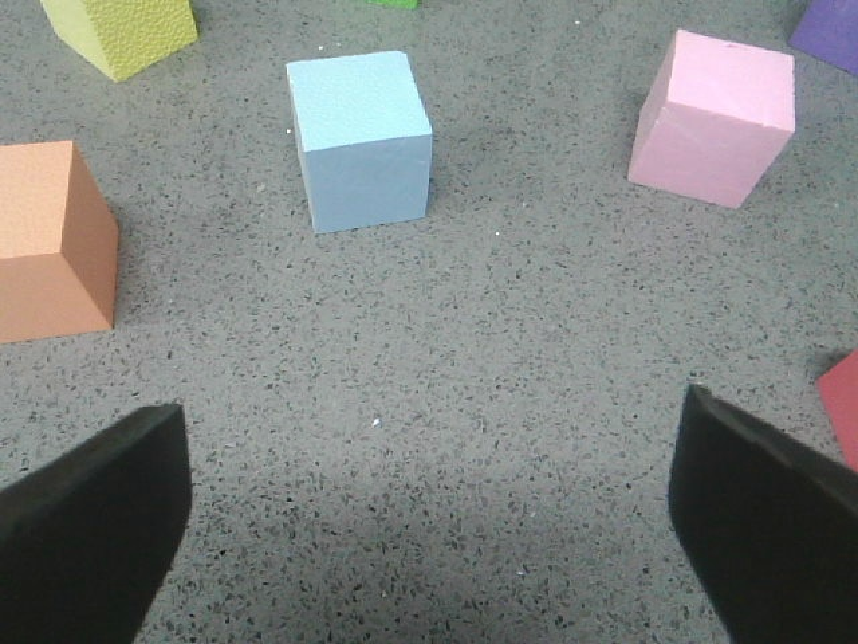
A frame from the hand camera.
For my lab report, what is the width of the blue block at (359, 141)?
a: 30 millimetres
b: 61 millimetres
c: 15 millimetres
b
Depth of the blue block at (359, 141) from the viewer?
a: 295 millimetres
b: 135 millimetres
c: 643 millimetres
a
